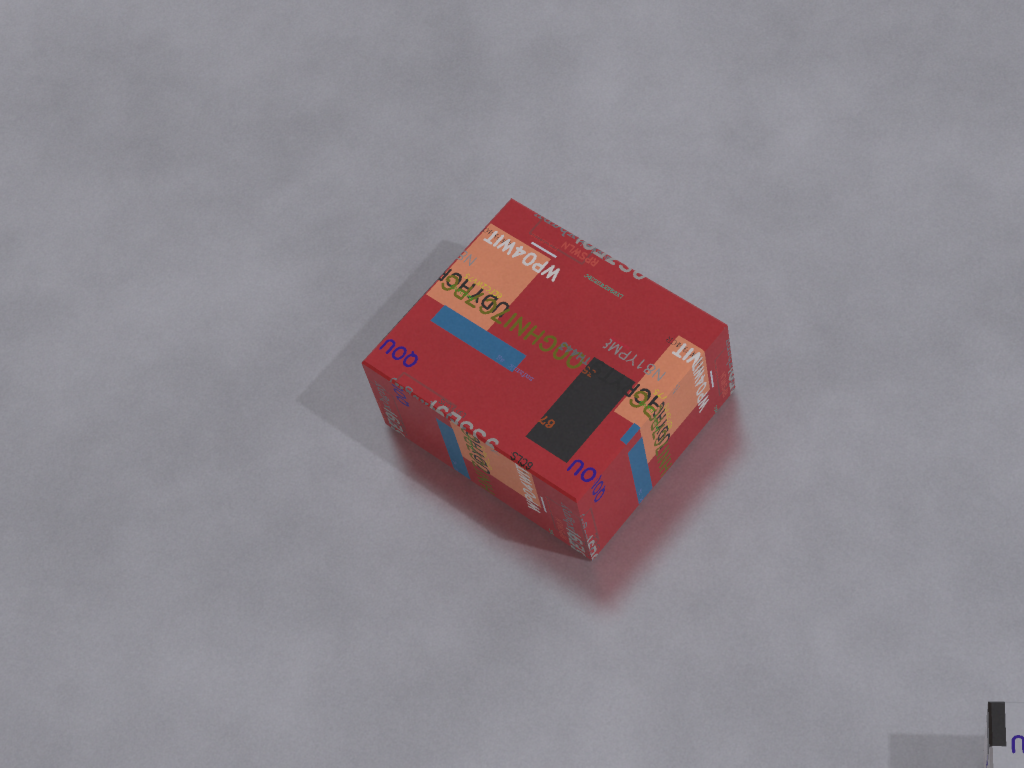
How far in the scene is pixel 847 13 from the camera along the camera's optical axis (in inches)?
29.11

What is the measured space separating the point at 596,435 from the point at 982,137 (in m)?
0.17

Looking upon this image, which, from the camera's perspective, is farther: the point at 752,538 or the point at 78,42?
the point at 78,42

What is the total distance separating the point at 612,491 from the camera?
0.64 meters

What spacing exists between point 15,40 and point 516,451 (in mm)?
276

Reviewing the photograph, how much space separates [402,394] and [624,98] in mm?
146

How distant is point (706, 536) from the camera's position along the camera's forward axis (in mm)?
649

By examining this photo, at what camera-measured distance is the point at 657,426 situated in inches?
25.10

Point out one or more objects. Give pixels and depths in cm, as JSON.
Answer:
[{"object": "box", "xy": [552, 376], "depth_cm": 64.0}]

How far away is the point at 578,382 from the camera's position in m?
0.64

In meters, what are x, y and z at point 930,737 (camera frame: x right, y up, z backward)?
(0.114, -0.096, -0.608)

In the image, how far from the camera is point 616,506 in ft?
2.11

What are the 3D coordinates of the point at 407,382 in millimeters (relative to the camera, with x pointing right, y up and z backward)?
(-30, 0, -646)

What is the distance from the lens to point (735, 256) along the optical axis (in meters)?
0.70

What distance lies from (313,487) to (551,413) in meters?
0.09

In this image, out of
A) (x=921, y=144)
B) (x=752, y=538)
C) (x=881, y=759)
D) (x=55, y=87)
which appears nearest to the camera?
(x=881, y=759)

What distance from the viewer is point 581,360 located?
0.64m

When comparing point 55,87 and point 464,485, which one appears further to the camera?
point 55,87
